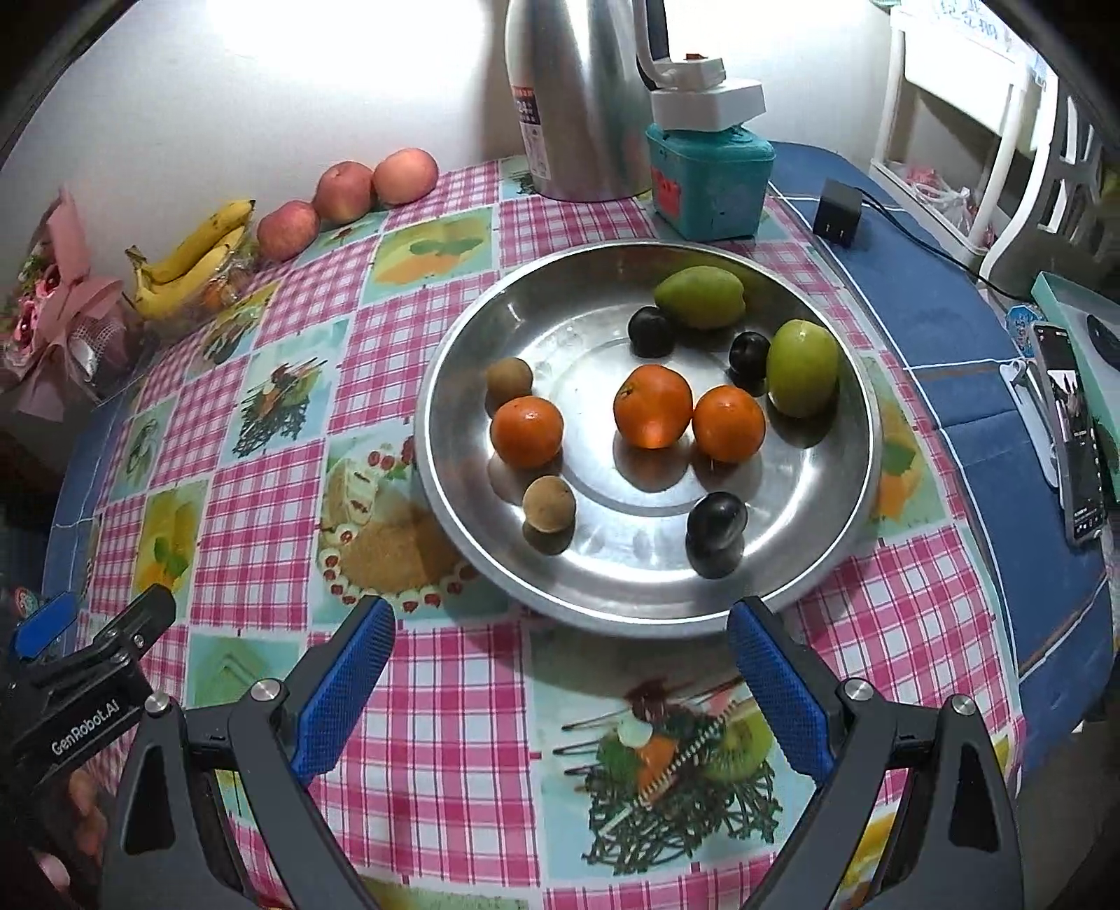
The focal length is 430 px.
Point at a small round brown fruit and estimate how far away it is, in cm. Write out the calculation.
Position in the image: (550, 503)
Edge pixels: (549, 475), (549, 533)
Apparent size = 533 − 475 = 58 px
Actual size ≈ 2.7 cm
Distance from the camera = focal length × actual size ÷ apparent size = 430 × 2.7 ÷ 58 = 20.0 cm
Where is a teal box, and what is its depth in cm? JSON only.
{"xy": [709, 178], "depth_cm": 23.4}
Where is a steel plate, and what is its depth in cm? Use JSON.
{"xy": [620, 576], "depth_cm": 19.4}
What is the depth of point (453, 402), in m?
0.226
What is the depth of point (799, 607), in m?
0.171
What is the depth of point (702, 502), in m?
0.183
